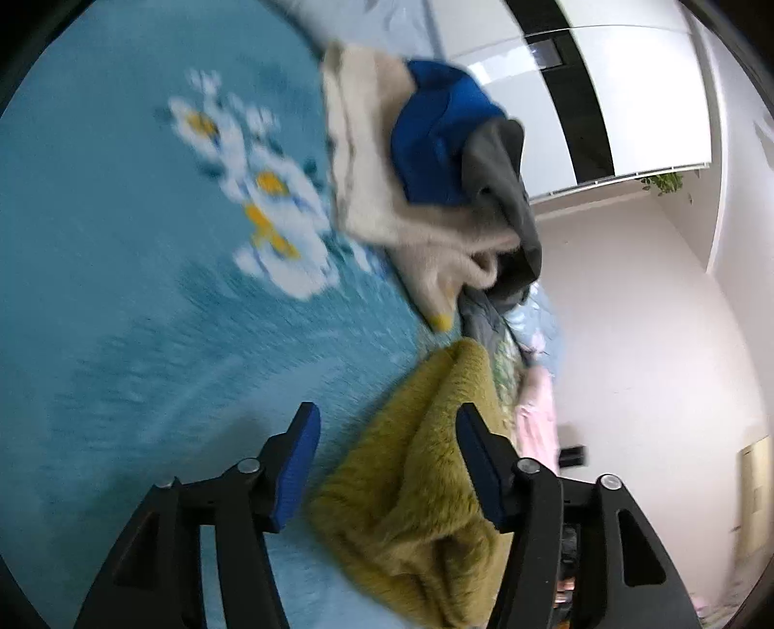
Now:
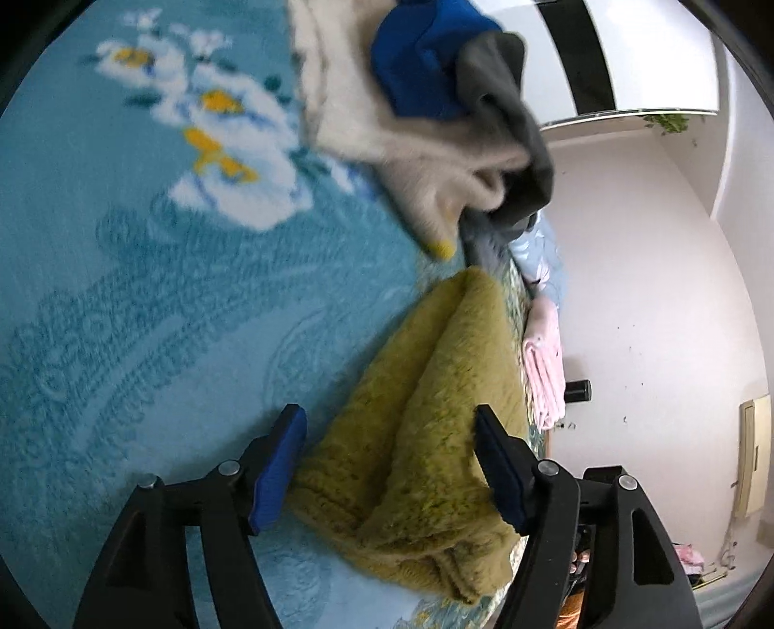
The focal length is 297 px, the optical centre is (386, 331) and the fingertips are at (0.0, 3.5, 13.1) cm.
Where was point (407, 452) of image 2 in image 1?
[416, 466]
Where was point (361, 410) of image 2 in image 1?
[372, 443]
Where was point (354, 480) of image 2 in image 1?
[368, 491]
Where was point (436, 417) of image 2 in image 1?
[435, 443]
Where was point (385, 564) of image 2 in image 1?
[385, 573]
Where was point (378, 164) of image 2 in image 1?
[392, 249]
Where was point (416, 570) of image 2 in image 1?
[407, 592]
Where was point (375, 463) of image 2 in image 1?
[384, 480]
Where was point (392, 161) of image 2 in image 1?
[403, 246]
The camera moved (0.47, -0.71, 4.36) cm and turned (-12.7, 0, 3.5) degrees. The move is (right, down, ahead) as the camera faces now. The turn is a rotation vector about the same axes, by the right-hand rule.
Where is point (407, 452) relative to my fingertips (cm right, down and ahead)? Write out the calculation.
Match in image 1: (416, 466)
Lens distortion: too large to triangulate
Depth by eye ~ 10.9 cm
Right of the camera ~ 0.8 cm
Down from the camera ~ 4.7 cm
From the fingertips = (right, down, depth) - fingertips = (0.8, 4.7, 10.9) - (0.0, 3.5, 13.1) = (0.8, 1.2, -2.2) cm
Between the fingers? yes
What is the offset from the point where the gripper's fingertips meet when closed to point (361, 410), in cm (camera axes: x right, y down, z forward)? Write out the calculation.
Match in image 1: (372, 443)
Lens distortion: too large to triangulate
Depth by eye ~ 14.4 cm
Right of the camera = (x - centre x) * depth / focal length = (361 - 386) * 14.4 / 297 = -1.2 cm
Down from the camera = (y - centre y) * depth / focal length = (410 - 331) * 14.4 / 297 = 3.8 cm
From the fingertips = (right, down, depth) - fingertips = (-1.2, 3.8, 14.4) - (0.0, 3.5, 13.1) = (-1.2, 0.3, 1.3) cm
Between the fingers? maybe
